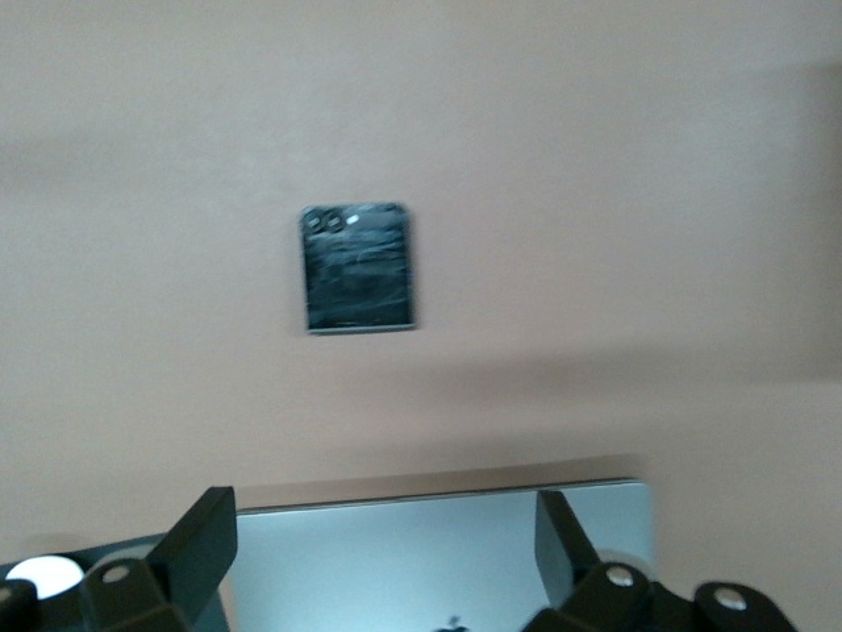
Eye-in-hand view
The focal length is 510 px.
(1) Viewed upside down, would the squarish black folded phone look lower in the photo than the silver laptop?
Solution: yes
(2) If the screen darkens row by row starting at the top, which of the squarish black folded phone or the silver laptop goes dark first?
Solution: the squarish black folded phone
